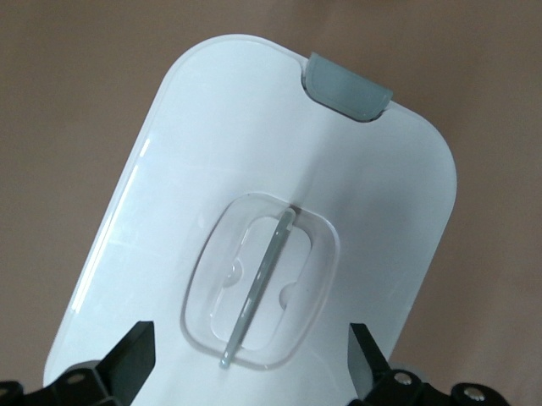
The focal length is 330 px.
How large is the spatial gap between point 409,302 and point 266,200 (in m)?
0.14

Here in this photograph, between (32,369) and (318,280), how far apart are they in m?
0.35

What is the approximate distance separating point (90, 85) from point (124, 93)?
0.04 meters

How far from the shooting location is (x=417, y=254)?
25.4 centimetres

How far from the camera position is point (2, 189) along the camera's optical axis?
352mm

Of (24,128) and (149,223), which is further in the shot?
(24,128)

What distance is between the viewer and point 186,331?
243 millimetres

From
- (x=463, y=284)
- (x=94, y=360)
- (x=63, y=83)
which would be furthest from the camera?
(x=463, y=284)

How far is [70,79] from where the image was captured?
0.34 m

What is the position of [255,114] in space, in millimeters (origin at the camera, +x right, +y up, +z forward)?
(-13, 66, 236)

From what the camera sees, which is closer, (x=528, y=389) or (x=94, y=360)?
(x=94, y=360)

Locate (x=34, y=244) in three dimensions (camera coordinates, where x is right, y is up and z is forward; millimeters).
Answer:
(-263, -41, 358)

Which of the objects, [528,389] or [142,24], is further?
[528,389]

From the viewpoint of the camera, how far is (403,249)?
0.25 m

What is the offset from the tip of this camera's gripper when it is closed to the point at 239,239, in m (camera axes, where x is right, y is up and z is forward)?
(-0.015, 0.038, 0.080)

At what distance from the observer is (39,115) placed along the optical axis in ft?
1.14

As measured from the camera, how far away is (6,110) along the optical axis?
0.35 m

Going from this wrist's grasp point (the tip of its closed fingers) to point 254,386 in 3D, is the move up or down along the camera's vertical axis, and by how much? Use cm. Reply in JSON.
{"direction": "down", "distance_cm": 7.6}

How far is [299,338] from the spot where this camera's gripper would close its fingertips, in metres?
0.10

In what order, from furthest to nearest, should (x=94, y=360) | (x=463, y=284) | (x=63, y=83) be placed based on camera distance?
(x=463, y=284), (x=63, y=83), (x=94, y=360)

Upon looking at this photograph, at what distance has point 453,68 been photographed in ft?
1.18

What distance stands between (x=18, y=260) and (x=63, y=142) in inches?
5.49

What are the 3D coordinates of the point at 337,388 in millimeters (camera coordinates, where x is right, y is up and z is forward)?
(50, -144, 258)

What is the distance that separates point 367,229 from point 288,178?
7.2 cm

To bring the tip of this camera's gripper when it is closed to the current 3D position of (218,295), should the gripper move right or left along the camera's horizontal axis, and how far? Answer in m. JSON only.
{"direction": "left", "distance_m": 0.031}

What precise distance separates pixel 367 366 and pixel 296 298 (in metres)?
0.13

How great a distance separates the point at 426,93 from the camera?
1.175 feet
